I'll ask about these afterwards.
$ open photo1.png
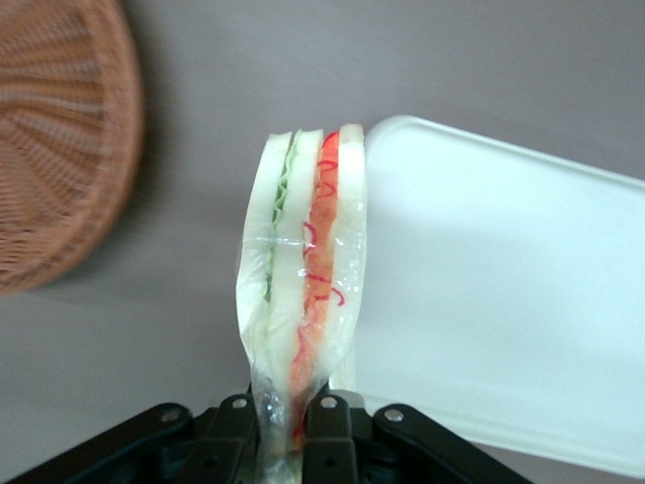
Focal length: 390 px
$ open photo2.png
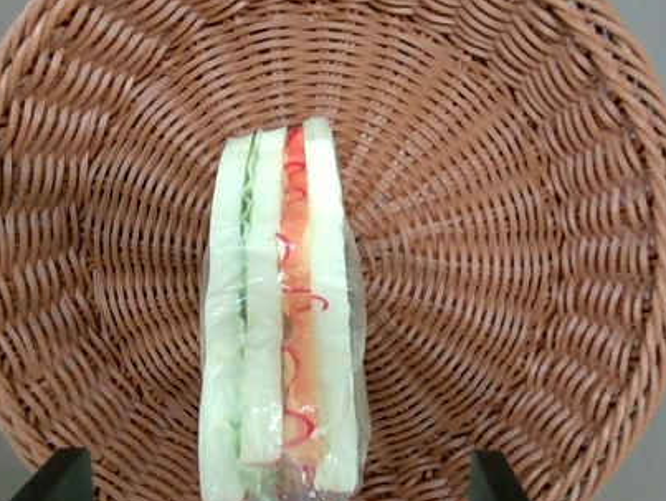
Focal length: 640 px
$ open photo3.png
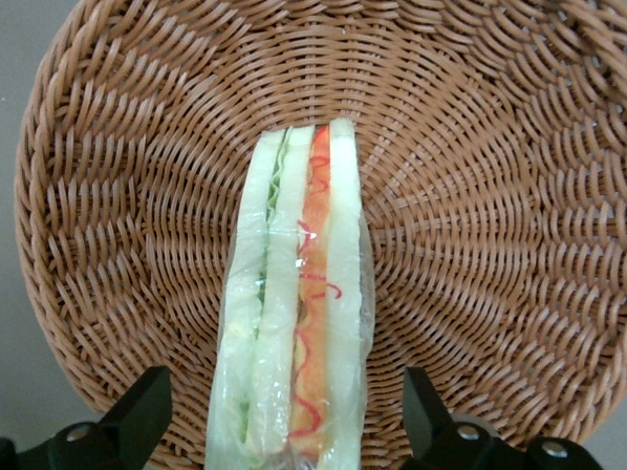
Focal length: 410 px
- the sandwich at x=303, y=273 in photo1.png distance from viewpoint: 14.0 cm
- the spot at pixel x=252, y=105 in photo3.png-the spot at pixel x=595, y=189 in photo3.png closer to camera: the spot at pixel x=595, y=189 in photo3.png
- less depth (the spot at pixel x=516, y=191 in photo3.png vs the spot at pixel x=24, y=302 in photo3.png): the spot at pixel x=516, y=191 in photo3.png
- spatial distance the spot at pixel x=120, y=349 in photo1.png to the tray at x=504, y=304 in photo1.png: 34.8 cm
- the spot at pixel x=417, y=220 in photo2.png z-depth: 28.6 cm
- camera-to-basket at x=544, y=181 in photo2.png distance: 28.4 cm
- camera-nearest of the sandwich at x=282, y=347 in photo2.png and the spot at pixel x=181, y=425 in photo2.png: the sandwich at x=282, y=347 in photo2.png
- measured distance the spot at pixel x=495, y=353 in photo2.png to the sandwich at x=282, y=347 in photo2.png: 12.7 cm
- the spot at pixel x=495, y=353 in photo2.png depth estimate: 29.2 cm
